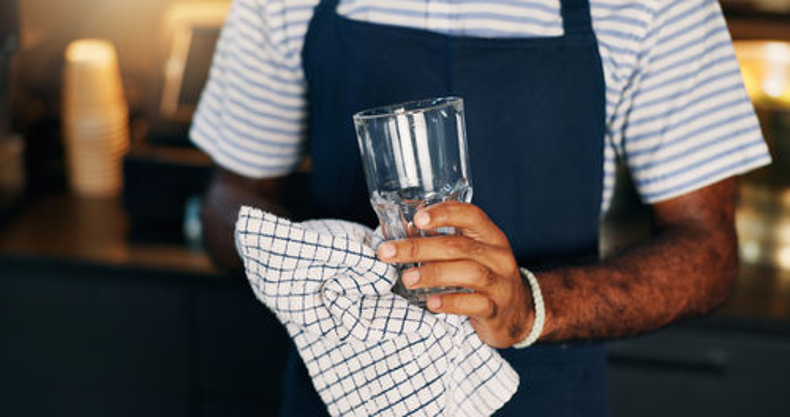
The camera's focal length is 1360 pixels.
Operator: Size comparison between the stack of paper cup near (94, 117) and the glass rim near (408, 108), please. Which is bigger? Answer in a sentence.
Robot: In reality, between the stack of paper cup near (94, 117) and the glass rim near (408, 108), the bigger object is the stack of paper cup.
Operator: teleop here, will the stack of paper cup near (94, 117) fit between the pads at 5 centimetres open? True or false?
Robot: false
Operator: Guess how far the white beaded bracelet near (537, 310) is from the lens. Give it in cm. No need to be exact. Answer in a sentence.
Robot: The distance from the camera to the white beaded bracelet near (537, 310) comes out to 111 centimetres.
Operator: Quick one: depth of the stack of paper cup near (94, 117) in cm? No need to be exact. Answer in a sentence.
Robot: The depth at the stack of paper cup near (94, 117) is 203 centimetres.
